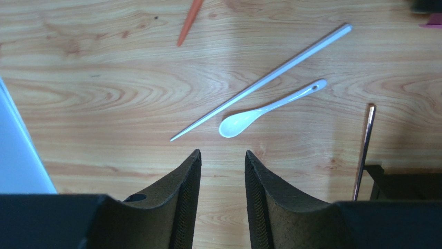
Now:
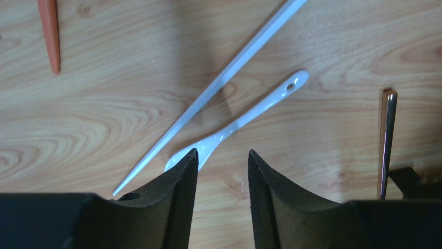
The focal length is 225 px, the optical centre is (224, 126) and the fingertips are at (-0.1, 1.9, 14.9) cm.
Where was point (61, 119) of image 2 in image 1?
[164, 75]
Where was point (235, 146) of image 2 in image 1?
[267, 121]
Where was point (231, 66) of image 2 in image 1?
[283, 67]
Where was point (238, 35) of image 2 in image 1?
[293, 49]
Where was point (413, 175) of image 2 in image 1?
[381, 171]
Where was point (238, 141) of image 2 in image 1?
[271, 118]
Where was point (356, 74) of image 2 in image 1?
[354, 90]
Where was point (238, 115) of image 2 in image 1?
[276, 99]
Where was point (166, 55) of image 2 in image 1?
[248, 51]
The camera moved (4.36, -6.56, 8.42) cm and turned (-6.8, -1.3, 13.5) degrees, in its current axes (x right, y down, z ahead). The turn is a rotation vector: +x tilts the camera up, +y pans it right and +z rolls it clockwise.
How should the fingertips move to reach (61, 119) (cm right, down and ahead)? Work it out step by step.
In image 1: (164, 75)
Lens distortion: small
Without the rotation = (164, 75) rotated by (6.8, 1.3, -13.5) degrees = (154, 62)
Disparity in x = 154 − 61 = 93 px
Pixels from centre = 154 − 224 = -70 px
Depth = (focal length × move right − pixels from centre × move ahead) / disparity = (225 × 4.36 − (-70) × 8.42) / 93 = (981 − (-589.4)) / 93 = 1570.4 / 93 = 16.9 cm
Right of the camera ≈ -12.4 cm
Down from the camera ≈ -0.5 cm
Offset = (right, down, depth) − fingertips = (-12.4, -0.5, 16.9) − (-0.1, 1.9, 14.9) = (-12.3, -2.4, 2.0) cm
Would the fingertips close on that exact spot? no
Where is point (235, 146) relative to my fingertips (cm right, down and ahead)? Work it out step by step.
In image 1: (267, 121)
Lens distortion: small
Without the rotation = (267, 121) rotated by (6.8, 1.3, -13.5) degrees = (267, 84)
Disparity in y = 84 − 146 = -62 px
Pixels from centre = 84 − 126 = -42 px
Depth = (focal length × move down − pixels from centre × move ahead) / disparity = (225 × (-6.56) − (-42) × 8.42) / (-62) = (-1476 − (-353.64)) / (-62) = -1122.36 / (-62) = 18.1 cm
Right of the camera = (x − centre x) × depth / focal length = (235 − 224) × 18.1 / 225 = 0.9 cm
Down from the camera = (y − centre y) × depth / focal length = (146 − 126) × 18.1 / 225 = 1.6 cm
Offset = (right, down, depth) − fingertips = (0.9, 1.6, 18.1) − (-0.1, 1.9, 14.9) = (1.0, -0.3, 3.2) cm
Would the fingertips close on that exact spot? no
